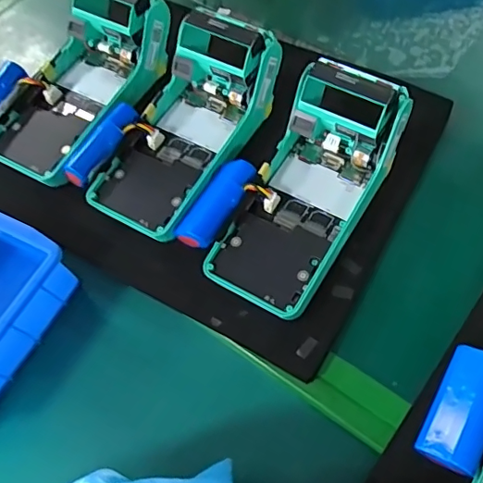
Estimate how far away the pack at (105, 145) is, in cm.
38.4
